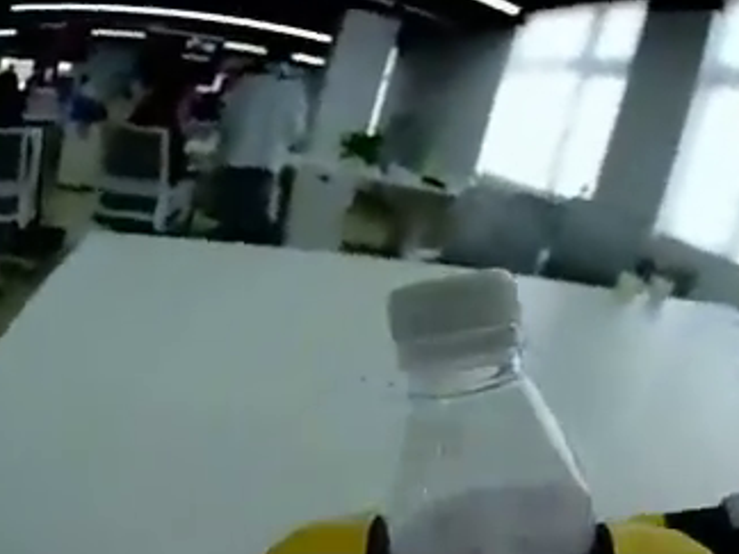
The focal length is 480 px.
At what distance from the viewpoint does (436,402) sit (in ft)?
0.34

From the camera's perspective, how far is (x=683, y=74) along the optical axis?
2.56 metres

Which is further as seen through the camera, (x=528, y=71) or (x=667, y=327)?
(x=528, y=71)

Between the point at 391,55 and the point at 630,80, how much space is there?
3.33 m

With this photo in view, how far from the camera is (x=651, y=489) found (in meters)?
0.42

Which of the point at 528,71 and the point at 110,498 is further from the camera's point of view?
the point at 528,71

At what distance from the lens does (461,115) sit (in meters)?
5.03

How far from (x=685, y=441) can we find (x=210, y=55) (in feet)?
11.12

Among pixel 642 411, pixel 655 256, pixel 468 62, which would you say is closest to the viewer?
pixel 642 411

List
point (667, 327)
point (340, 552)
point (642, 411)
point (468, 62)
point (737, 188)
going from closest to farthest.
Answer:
1. point (340, 552)
2. point (642, 411)
3. point (667, 327)
4. point (737, 188)
5. point (468, 62)

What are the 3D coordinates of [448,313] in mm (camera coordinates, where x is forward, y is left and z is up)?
(102, -17, -8)

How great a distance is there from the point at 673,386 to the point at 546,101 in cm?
373.2

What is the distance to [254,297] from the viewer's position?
77.5 centimetres

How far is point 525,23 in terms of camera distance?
4241 mm

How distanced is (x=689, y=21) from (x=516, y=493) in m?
3.73

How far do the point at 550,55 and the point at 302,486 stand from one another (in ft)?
14.62

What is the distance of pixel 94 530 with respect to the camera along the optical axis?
277 millimetres

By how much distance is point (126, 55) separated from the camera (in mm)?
4750

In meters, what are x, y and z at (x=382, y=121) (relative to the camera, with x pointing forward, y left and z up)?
(6.178, -0.108, 2.037)

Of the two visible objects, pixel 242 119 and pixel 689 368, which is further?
pixel 242 119

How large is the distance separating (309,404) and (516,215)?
7.322 feet

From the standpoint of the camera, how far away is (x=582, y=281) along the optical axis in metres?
2.43

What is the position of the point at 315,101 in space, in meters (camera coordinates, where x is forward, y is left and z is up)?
(5.609, 0.714, 2.113)
